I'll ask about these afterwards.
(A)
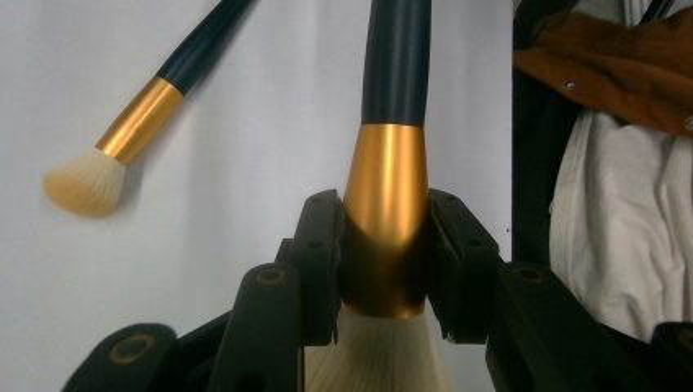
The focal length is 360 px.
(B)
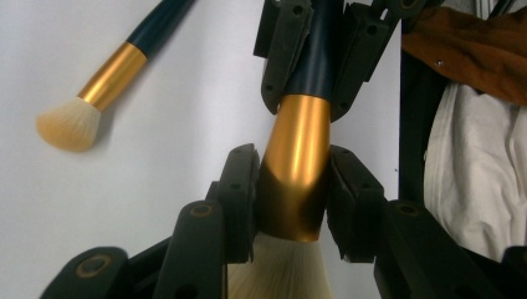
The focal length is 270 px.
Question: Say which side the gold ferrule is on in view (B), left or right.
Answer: left

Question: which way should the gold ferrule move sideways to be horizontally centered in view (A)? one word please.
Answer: right

